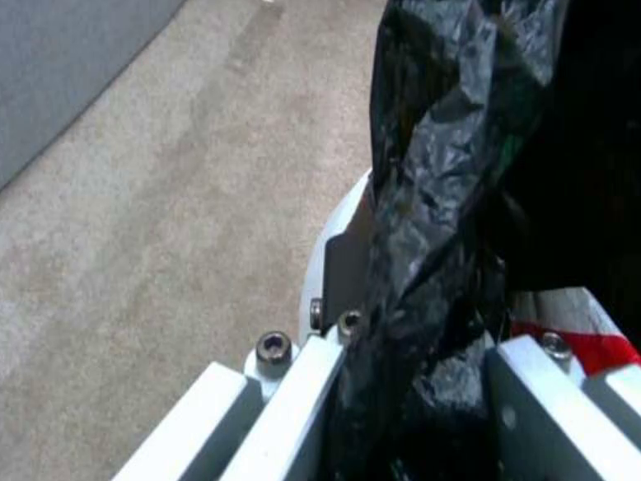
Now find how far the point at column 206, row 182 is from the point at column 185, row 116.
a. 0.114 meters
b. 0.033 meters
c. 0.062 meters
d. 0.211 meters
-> a
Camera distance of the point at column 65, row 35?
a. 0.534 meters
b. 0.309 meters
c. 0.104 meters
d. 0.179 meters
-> a
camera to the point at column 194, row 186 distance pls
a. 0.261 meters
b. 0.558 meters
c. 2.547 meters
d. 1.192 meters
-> b
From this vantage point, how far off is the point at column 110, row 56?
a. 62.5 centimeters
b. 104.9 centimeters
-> a
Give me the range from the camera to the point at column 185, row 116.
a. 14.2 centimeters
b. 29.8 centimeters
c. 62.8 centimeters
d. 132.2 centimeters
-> c
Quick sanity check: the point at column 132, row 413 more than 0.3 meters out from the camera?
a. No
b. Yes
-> b
